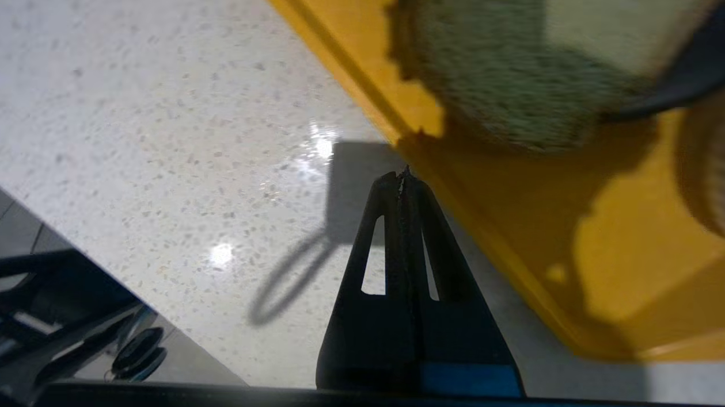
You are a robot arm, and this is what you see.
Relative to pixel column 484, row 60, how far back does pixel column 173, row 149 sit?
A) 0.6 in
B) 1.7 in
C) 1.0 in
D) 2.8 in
D)
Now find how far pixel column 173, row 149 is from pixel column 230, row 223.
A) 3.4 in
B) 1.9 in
B)
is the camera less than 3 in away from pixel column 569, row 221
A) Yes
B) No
B)
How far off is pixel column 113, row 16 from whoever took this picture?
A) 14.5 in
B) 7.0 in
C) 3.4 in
B)
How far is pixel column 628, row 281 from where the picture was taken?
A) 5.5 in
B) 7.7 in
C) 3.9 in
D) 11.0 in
B)
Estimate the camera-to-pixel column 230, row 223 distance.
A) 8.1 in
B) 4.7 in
A)
